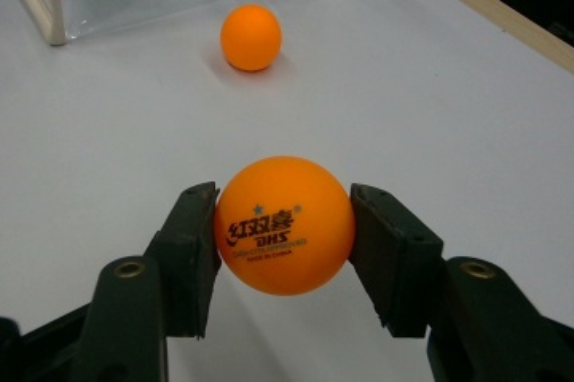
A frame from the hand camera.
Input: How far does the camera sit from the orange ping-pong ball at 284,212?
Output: 7.0cm
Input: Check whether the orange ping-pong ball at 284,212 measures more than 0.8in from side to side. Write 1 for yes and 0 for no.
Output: 1
